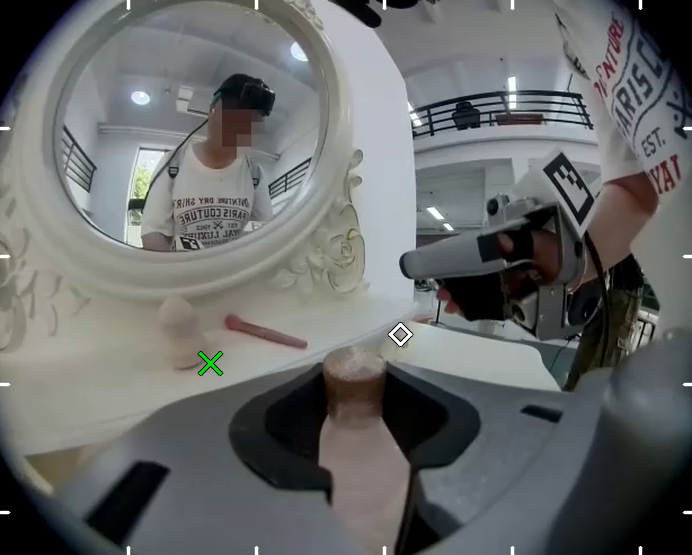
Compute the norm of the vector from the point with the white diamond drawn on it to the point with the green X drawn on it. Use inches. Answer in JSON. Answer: {"estimate_in": 10.8}
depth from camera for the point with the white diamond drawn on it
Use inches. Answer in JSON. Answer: {"estimate_in": 11.2}
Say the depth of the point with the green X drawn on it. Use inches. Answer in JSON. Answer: {"estimate_in": 4.6}
